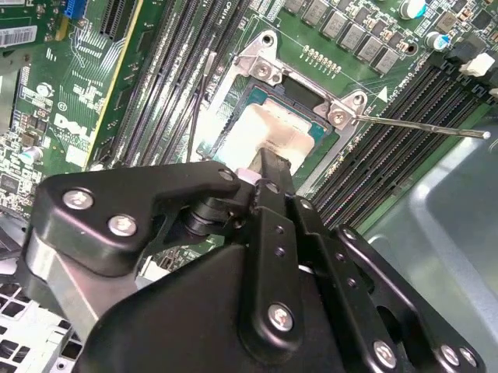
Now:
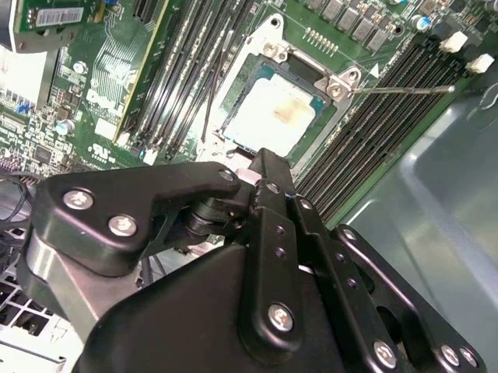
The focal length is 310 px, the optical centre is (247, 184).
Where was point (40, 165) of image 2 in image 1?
[7, 195]
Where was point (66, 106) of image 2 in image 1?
[32, 132]
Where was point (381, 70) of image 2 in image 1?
[390, 94]
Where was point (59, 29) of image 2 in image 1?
[6, 52]
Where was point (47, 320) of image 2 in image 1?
[13, 369]
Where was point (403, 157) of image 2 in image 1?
[414, 188]
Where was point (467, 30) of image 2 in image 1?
[491, 49]
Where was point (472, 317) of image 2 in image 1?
out of view
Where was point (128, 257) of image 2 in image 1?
on the gripper
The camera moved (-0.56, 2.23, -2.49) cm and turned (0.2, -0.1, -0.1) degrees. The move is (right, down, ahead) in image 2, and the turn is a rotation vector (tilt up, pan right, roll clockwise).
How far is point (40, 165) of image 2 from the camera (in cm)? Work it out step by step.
In image 1: (7, 195)
Lens distortion: small
Corrected for the turn = (7, 195) rotated by (-0.2, 0.1, 0.1) degrees = (8, 196)
Shift in x = 8 - 40 = -32 px
Pixels from centre = 8 - 247 = -239 px
Depth = (focal length * move right - pixels from centre * move ahead) / shift = (310 * (-0.56) - (-239) * (-2.49)) / (-32) = (-173.6 - 595.11) / (-32) = -768.71 / (-32) = 24.0 cm
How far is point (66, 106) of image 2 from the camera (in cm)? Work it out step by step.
In image 1: (32, 132)
Lens distortion: small
Corrected for the turn = (32, 132) rotated by (-0.2, 0.1, 0.1) degrees = (33, 133)
Shift in x = 33 - 66 = -33 px
Pixels from centre = 33 - 247 = -214 px
Depth = (focal length * move right - pixels from centre * move ahead) / shift = (310 * (-0.56) - (-214) * (-2.49)) / (-33) = (-173.6 - 532.86) / (-33) = -706.46 / (-33) = 21.4 cm
